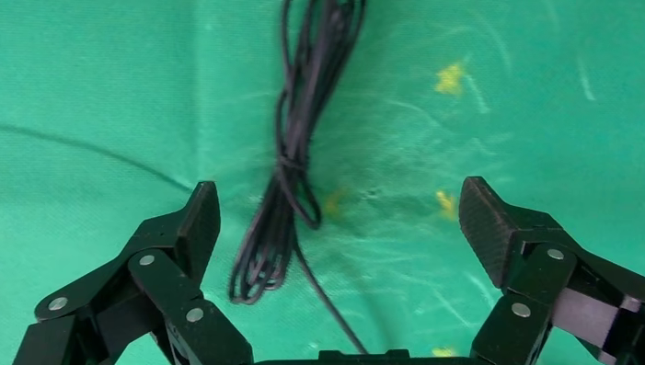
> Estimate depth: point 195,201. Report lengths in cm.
12.9cm
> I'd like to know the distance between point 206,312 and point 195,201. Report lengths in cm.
5.3cm
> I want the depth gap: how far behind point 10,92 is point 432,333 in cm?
4.8cm
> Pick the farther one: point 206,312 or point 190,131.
point 190,131
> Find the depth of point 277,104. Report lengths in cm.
17.0cm
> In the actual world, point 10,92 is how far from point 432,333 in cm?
21.5cm
